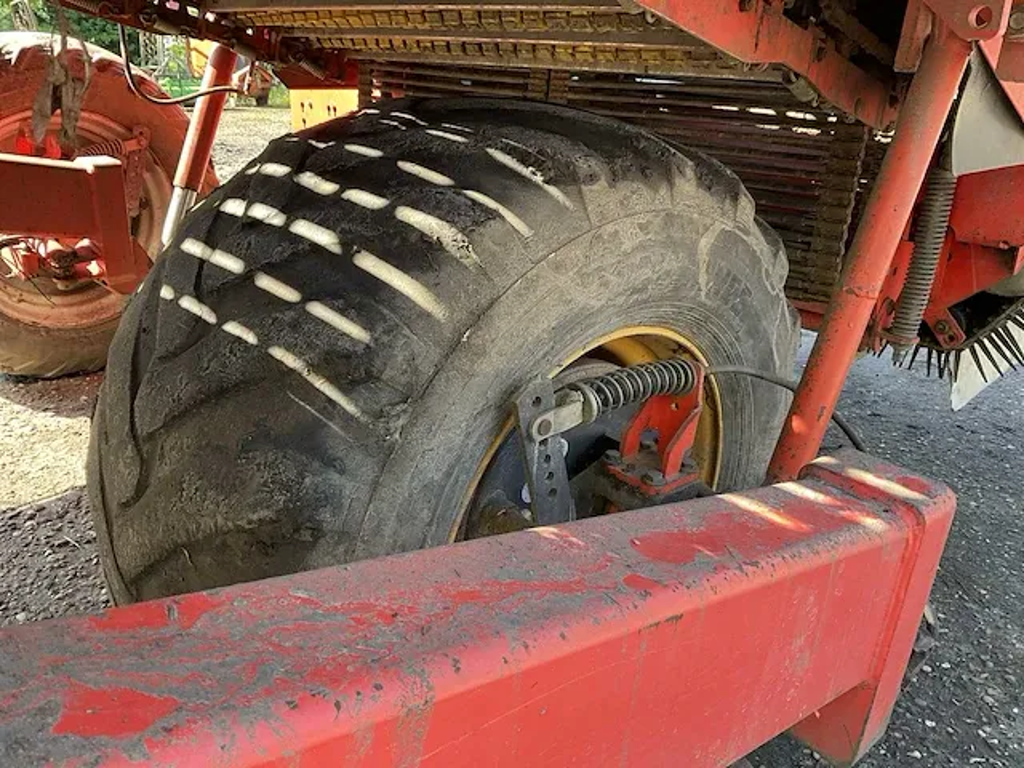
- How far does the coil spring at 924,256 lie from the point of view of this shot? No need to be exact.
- 3.0 m
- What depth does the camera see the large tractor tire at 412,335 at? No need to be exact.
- 2.2 m
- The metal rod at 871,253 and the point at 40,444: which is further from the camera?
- the point at 40,444
